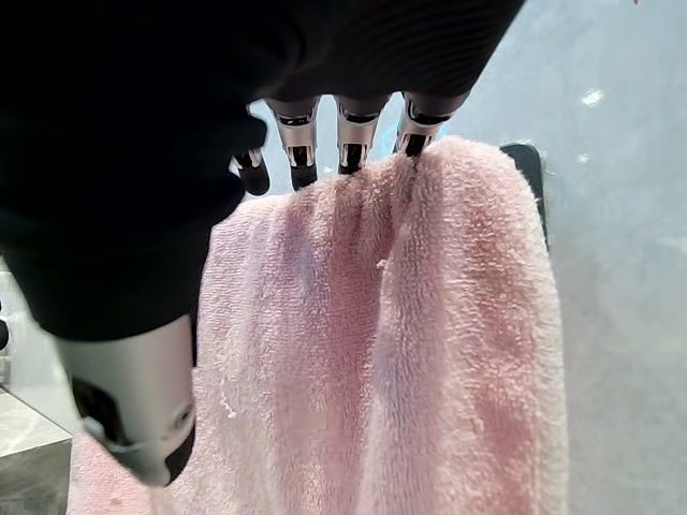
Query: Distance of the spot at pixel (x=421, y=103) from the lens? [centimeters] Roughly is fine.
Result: 12 centimeters
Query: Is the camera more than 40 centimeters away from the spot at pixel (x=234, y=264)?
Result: No
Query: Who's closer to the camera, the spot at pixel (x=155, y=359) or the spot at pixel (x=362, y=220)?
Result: The spot at pixel (x=155, y=359)
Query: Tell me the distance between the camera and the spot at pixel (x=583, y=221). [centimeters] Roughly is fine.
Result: 16 centimeters
